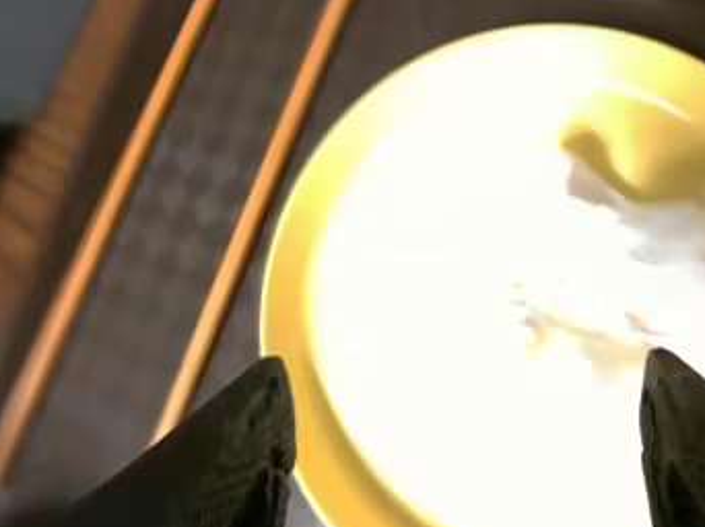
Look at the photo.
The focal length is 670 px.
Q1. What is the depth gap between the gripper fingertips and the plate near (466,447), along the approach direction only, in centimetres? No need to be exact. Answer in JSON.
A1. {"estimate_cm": 9}

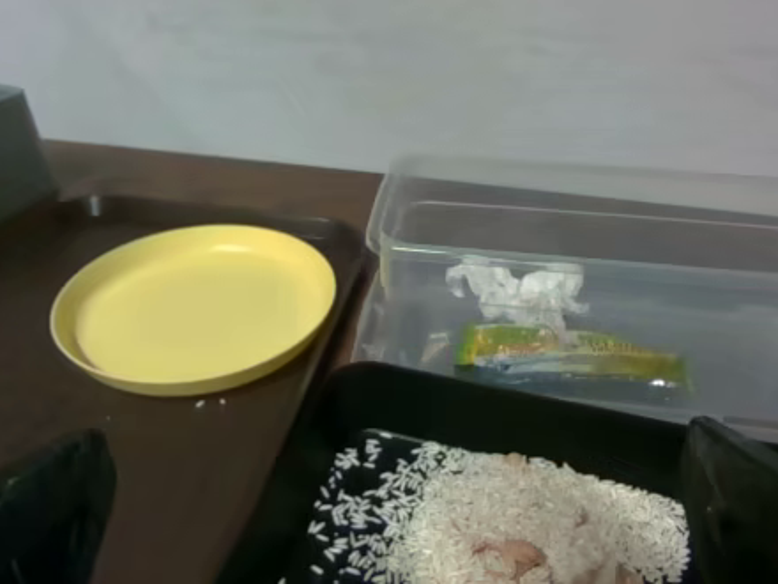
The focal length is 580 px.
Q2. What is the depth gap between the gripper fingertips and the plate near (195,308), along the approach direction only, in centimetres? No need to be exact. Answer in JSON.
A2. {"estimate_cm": 28}

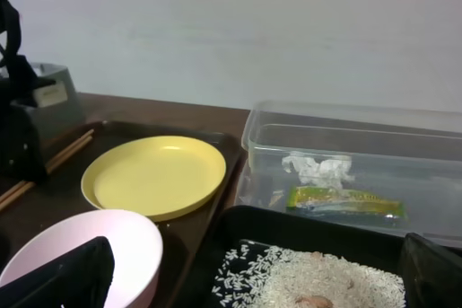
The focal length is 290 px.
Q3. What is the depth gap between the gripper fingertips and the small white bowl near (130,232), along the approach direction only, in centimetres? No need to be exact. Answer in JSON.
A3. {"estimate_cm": 14}

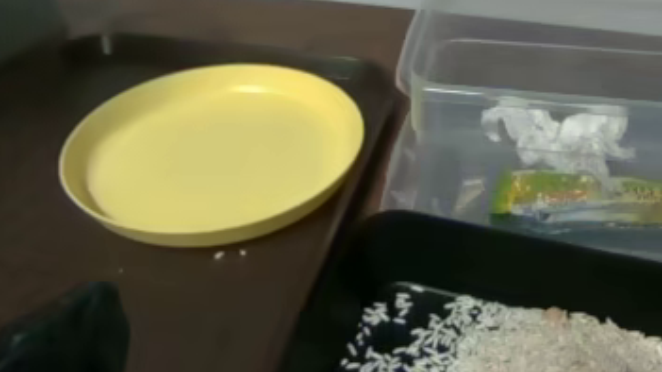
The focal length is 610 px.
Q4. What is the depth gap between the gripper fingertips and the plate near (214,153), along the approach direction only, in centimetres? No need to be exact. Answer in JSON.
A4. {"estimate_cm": 28}

